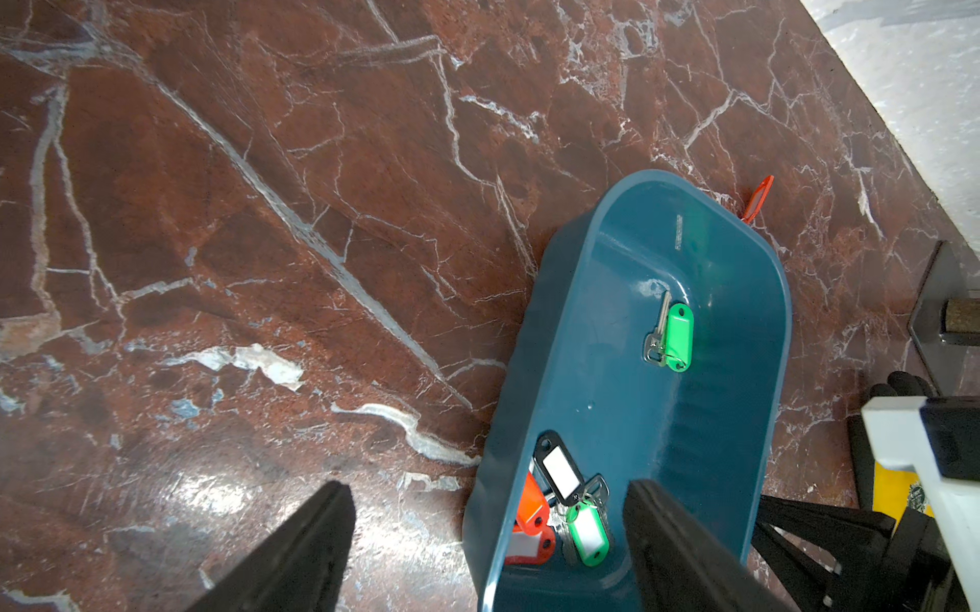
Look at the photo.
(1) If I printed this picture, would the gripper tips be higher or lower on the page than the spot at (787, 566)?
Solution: higher
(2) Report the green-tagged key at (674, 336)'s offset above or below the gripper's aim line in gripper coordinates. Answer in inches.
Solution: down: 1.9 inches
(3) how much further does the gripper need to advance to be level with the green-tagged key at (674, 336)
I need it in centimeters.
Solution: about 15.9 centimeters
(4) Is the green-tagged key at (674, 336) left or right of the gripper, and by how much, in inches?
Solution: right: 5.5 inches
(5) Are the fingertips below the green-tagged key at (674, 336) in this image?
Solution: yes
